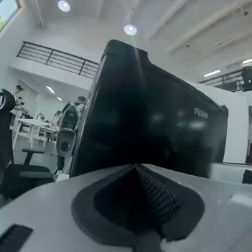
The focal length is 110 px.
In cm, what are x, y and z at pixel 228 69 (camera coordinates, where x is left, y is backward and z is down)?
(-513.6, -363.7, -270.2)

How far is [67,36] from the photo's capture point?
3.392m

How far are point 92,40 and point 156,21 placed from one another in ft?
9.639

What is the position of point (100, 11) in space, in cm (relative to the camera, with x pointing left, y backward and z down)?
(123.1, -314.2, -484.7)

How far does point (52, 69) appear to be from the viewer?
3481mm

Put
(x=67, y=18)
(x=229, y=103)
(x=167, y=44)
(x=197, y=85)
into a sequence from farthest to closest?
(x=167, y=44)
(x=67, y=18)
(x=197, y=85)
(x=229, y=103)

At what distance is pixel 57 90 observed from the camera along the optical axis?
4.294 m

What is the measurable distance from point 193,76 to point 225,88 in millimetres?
3060

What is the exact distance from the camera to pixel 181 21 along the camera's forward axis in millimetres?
2903

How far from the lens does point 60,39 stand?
3.338 meters

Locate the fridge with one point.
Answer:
(150,126)

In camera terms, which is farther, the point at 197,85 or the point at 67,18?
the point at 67,18

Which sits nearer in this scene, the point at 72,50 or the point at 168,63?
the point at 72,50

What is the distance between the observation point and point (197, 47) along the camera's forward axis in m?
3.750

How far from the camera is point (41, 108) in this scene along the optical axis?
179.37 inches

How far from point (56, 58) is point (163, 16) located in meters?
4.720

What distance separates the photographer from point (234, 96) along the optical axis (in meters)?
1.455

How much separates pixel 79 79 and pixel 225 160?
5036 mm
